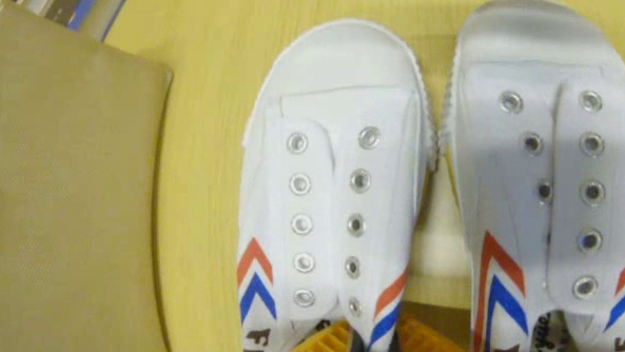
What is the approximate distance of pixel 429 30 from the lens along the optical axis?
0.159 metres

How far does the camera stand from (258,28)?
21.4cm

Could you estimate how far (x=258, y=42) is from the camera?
0.692ft

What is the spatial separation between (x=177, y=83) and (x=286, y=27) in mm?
99

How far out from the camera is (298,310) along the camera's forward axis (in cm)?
13.7

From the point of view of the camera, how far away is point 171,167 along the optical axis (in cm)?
22.8

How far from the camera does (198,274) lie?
204mm

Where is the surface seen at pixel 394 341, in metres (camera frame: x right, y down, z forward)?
(0.028, 0.074, 0.114)

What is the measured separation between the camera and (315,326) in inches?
5.31

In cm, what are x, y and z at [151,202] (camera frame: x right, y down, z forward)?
(-12.0, 2.3, 23.0)

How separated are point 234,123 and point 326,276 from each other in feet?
0.401

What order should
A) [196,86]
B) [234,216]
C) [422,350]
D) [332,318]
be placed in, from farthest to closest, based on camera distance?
1. [196,86]
2. [234,216]
3. [332,318]
4. [422,350]

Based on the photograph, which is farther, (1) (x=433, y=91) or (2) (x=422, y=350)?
(1) (x=433, y=91)

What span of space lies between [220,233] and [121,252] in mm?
79

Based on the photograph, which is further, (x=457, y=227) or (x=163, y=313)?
(x=163, y=313)

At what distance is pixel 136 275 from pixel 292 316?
13.7cm

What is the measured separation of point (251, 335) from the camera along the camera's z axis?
14.1cm

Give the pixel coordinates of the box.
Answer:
[57, 202]
